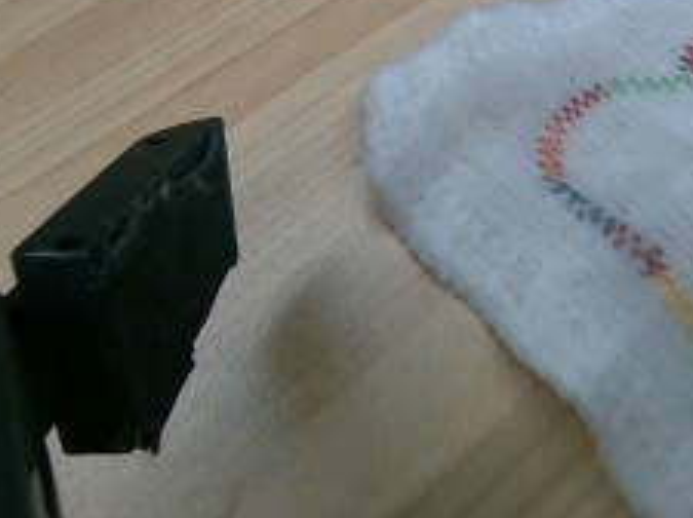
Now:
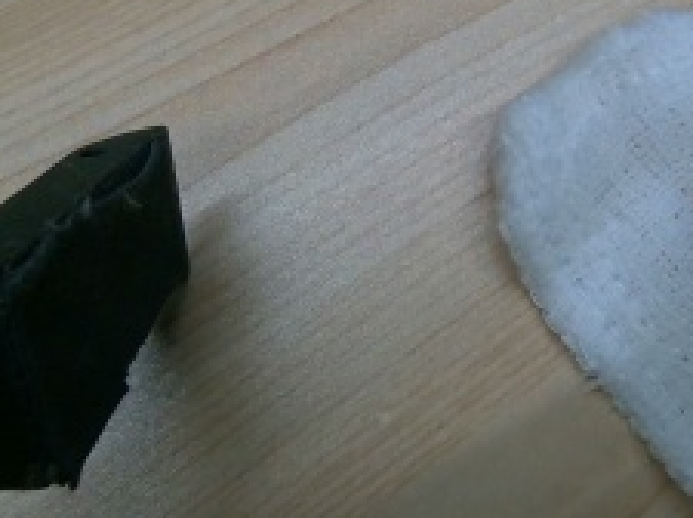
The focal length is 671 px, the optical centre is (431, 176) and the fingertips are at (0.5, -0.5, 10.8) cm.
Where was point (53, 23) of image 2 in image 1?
[16, 82]
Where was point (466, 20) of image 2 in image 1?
[350, 43]
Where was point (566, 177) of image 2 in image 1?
[414, 130]
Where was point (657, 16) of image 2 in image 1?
[508, 3]
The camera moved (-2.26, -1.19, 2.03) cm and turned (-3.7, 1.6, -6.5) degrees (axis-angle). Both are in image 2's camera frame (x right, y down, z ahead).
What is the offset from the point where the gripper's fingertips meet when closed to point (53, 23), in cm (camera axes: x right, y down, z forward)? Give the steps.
Match in image 1: (16, 82)
Lens distortion: small
Corrected for the turn = (16, 82) rotated by (3.7, -1.6, 6.5) degrees = (0, -14)
Shift in x = 0 - 53 = -53 px
Pixels from centre = 0 - 431 = -431 px
Depth = (focal length · move right - pixels from centre · move ahead) / shift = (671 · (-2.26) - (-431) · 2.03) / (-53) = (-1516.46 - (-874.93)) / (-53) = -641.53 / (-53) = 12.1 cm
Right of the camera = (x - centre x) · depth / focal length = (53 - 431) · 12.1 / 671 = -6.8 cm
Down from the camera = (y - centre y) · depth / focal length = (23 - 176) · 12.1 / 671 = -2.8 cm
Offset = (right, down, depth) - fingertips = (-6.8, -2.8, 12.1) - (0.5, -0.5, 10.8) = (-7.3, -2.3, 1.3) cm
Is that point where the fingertips would close? no
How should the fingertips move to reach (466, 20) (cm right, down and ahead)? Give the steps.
Match in image 1: (350, 43)
Lens distortion: small
Corrected for the turn = (350, 43) rotated by (3.7, -1.6, 6.5) degrees = (348, -13)
Shift in x = 348 - 466 = -118 px
Pixels from centre = 348 - 431 = -83 px
Depth = (focal length · move right - pixels from centre · move ahead) / shift = (671 · (-2.26) - (-83) · 2.03) / (-118) = (-1516.46 - (-168.49)) / (-118) = -1347.97 / (-118) = 11.4 cm
Right of the camera = (x - centre x) · depth / focal length = (466 - 431) · 11.4 / 671 = 0.6 cm
Down from the camera = (y - centre y) · depth / focal length = (20 - 176) · 11.4 / 671 = -2.7 cm
Offset = (right, down, depth) - fingertips = (0.6, -2.7, 11.4) - (0.5, -0.5, 10.8) = (0.1, -2.2, 0.6) cm
Is that point where the fingertips would close? no
